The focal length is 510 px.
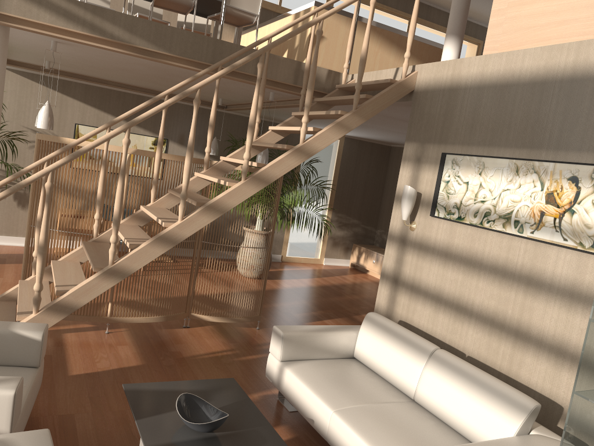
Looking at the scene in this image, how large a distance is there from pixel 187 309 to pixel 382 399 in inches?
95.9

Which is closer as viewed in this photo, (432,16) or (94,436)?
(94,436)

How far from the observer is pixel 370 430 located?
2763 mm

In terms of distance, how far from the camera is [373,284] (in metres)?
8.47

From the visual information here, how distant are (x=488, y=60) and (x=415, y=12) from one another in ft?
2.88

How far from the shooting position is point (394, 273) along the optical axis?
4270 millimetres

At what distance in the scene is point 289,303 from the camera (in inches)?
256

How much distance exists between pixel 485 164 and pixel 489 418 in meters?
1.66

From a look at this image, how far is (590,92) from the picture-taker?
115 inches

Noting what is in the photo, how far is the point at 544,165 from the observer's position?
10.2 ft

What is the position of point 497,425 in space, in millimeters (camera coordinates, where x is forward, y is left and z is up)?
(2679, -1047, -1056)

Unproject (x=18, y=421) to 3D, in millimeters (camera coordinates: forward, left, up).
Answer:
(2377, 1288, -915)

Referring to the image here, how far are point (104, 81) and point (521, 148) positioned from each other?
5965mm

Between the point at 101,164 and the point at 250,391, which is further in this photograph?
the point at 101,164

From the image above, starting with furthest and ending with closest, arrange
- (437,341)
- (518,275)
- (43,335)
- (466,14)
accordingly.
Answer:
(466,14) → (437,341) → (518,275) → (43,335)

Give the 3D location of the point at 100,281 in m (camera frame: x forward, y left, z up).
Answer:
(3.37, 1.29, -0.39)

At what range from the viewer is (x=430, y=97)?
408 centimetres

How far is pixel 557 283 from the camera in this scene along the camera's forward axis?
299 cm

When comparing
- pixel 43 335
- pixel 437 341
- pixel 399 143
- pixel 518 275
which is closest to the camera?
pixel 43 335

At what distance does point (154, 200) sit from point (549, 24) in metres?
3.25

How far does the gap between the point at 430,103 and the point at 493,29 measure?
26.8 inches

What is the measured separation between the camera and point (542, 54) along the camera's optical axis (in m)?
3.21

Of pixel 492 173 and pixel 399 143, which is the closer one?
pixel 492 173
